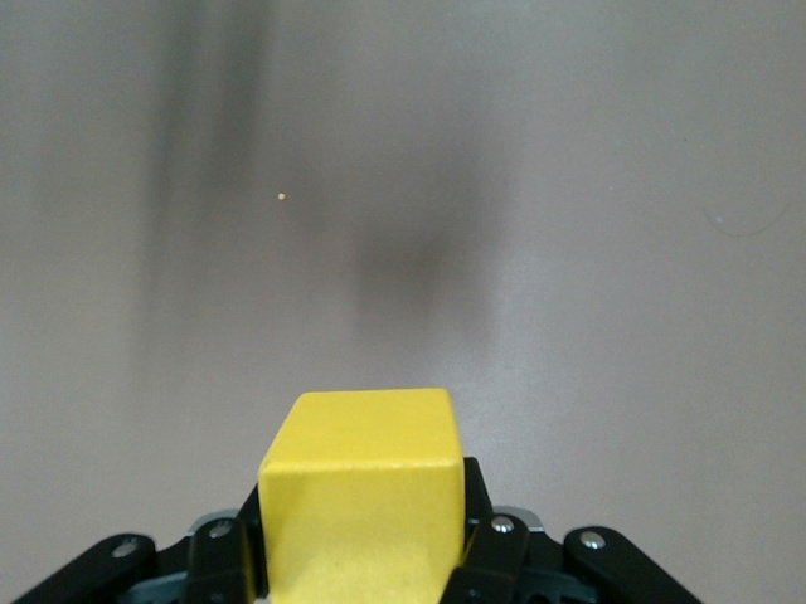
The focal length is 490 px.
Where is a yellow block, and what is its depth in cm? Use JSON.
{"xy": [362, 475], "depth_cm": 11.7}
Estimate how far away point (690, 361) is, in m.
0.322
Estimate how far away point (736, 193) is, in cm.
31.8
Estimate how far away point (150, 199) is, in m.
0.346
